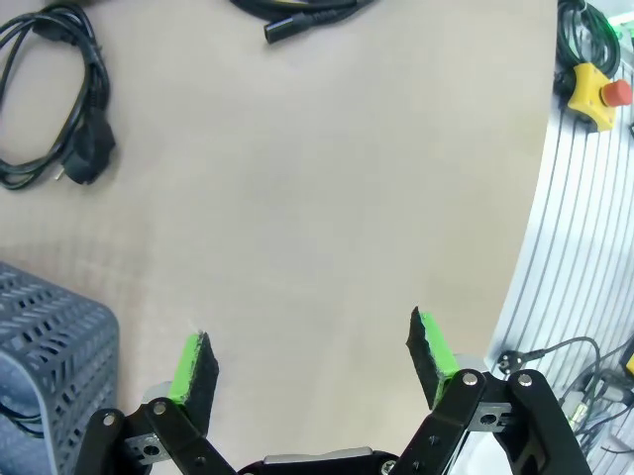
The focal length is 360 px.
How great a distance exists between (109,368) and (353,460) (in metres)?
0.236

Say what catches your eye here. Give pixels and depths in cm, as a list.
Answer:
- yellow box (592, 85): 35.4 cm

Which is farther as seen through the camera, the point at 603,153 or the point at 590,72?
the point at 603,153

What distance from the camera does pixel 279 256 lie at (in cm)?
25.6

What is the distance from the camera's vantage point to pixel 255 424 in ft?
0.888

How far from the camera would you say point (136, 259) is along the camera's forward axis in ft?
0.807

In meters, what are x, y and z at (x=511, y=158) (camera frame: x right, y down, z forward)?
(0.162, -0.070, 0.265)

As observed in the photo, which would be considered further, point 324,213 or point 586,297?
point 586,297

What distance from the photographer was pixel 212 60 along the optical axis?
0.234 meters

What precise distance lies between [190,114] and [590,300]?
1.972ft

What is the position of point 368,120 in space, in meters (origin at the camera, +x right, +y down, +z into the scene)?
(0.037, -0.089, 0.250)

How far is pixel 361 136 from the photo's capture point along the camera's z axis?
0.824 ft

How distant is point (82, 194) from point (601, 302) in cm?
70.2

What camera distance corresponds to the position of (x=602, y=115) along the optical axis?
0.361m

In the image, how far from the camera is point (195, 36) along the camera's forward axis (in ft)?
0.753

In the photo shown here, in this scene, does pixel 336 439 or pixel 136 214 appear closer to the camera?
pixel 136 214

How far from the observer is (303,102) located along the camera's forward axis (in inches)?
9.62

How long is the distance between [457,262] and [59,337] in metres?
0.286
